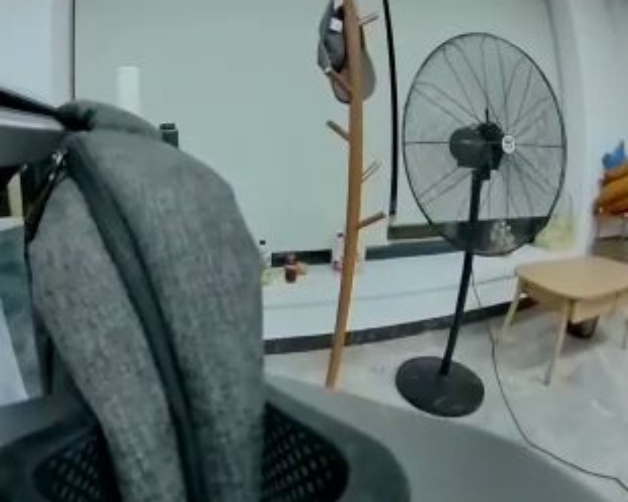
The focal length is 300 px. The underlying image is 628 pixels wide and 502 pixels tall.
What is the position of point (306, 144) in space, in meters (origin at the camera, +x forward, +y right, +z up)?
(1.599, -0.018, 0.558)

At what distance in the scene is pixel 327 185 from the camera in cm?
169.2

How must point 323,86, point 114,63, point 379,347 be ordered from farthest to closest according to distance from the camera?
point 379,347, point 323,86, point 114,63

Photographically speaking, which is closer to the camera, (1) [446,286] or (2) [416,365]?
(2) [416,365]

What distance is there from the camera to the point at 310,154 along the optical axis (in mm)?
1620

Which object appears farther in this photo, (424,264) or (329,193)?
(424,264)

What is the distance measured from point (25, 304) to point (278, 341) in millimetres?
1199

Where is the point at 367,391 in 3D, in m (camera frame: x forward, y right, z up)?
(1.420, 0.270, -0.638)

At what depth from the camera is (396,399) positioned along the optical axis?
1.383m

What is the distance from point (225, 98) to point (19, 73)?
1024mm

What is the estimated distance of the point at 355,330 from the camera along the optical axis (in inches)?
68.23

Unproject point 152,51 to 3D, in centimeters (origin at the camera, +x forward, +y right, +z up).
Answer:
(119.9, -73.9, 102.2)

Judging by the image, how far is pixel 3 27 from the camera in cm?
67.9

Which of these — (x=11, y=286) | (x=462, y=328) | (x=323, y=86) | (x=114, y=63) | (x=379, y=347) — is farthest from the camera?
(x=462, y=328)

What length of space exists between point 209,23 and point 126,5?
463 mm

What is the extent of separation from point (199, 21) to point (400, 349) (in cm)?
205.3

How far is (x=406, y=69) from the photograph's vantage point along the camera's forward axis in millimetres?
1709

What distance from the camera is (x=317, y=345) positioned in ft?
5.494

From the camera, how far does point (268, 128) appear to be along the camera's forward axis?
1.507 meters

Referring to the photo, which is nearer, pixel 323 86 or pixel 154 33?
pixel 154 33

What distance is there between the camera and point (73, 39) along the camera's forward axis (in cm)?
101.9

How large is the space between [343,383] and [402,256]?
0.932 m

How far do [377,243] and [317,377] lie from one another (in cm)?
85.8
